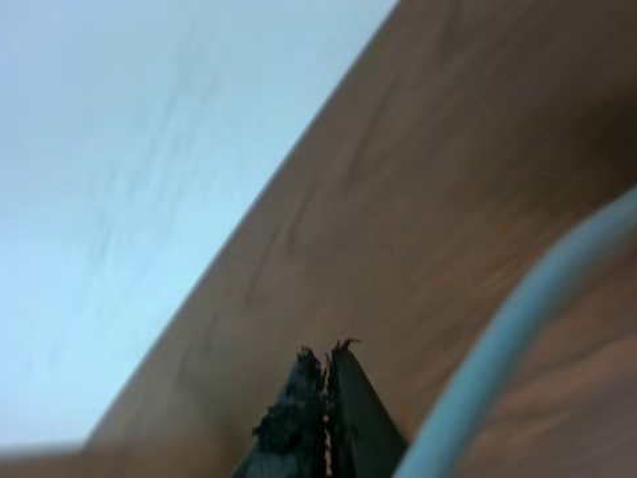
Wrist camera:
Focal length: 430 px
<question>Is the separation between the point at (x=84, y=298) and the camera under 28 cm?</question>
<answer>no</answer>
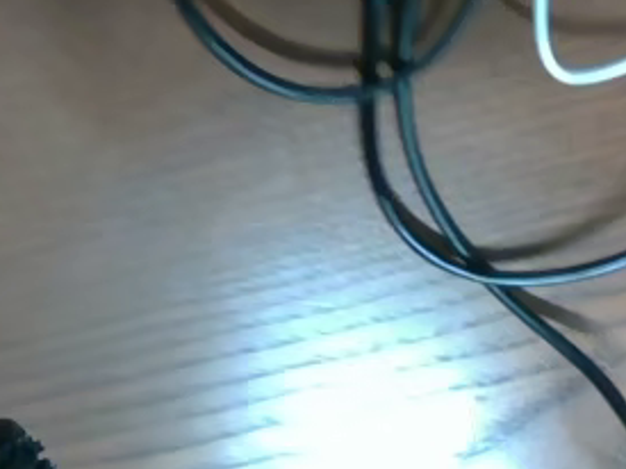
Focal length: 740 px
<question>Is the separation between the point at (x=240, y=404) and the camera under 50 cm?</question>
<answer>yes</answer>
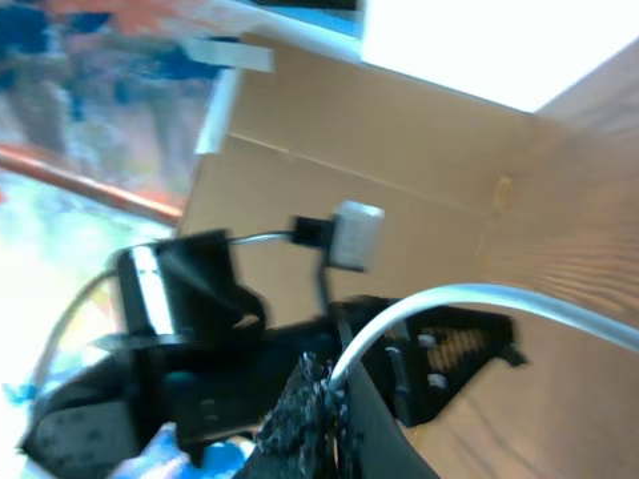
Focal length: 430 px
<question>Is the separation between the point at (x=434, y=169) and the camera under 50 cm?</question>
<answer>no</answer>
